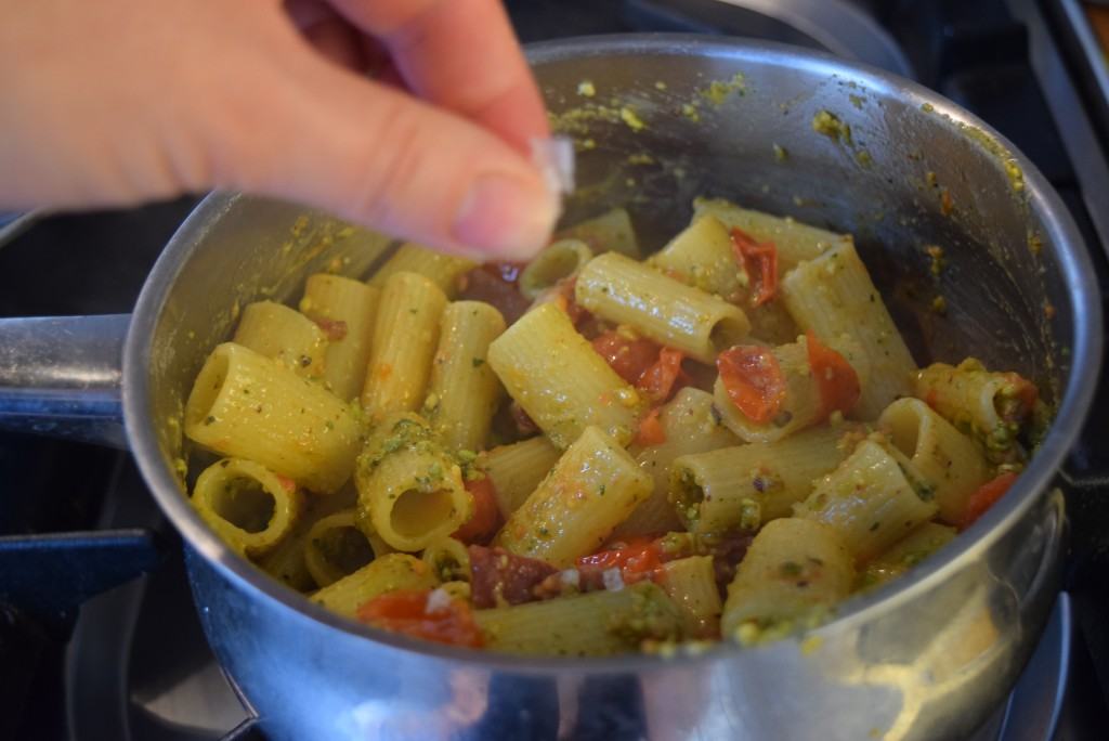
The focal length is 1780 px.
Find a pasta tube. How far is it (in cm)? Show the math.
Location: (583, 623)
Edges: (482, 633), (680, 614)
Size in pixels = sqrt((680 - 482)^2 + (633 - 614)^2) = 199 px
Actual size: about 3.6 cm
Depth = focal length * actual size / size in pixels = 1780 * 3.6 / 199 = 32.2 cm
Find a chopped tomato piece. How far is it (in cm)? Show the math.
Location: (422, 616)
Edges: (363, 605), (480, 631)
Size in pixels = sqrt((480 - 363)^2 + (631 - 605)^2) = 120 px
Actual size: about 2.2 cm
Depth = focal length * actual size / size in pixels = 1780 * 2.2 / 120 = 32.6 cm
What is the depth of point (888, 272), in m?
0.415
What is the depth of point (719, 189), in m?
0.432
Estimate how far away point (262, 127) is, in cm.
26.8
